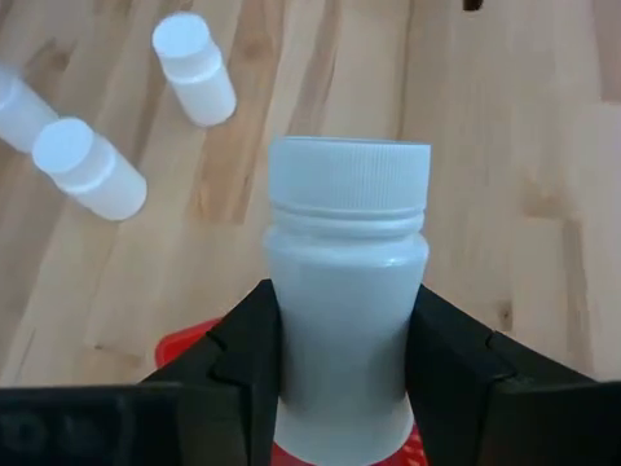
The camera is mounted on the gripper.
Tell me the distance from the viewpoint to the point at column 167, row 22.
25.9 cm
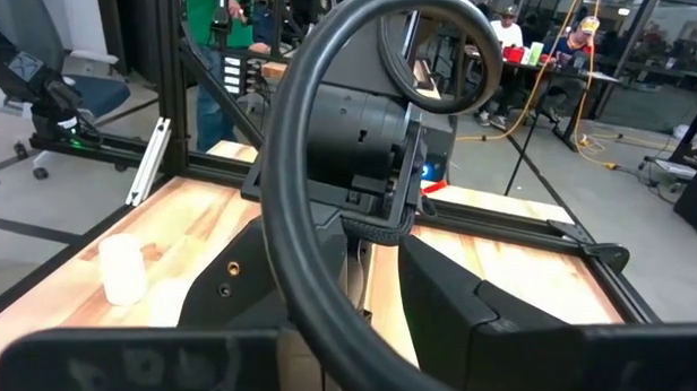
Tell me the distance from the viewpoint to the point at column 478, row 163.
312.5 cm
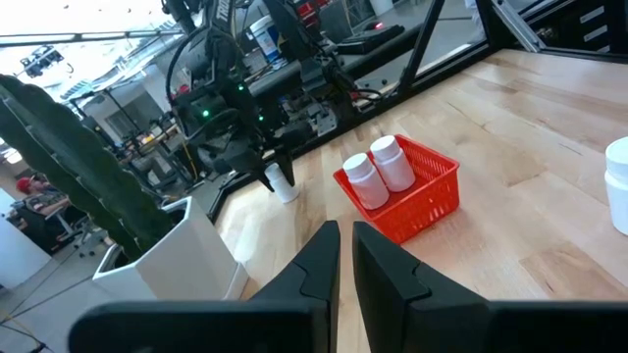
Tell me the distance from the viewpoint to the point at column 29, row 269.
408.9 cm
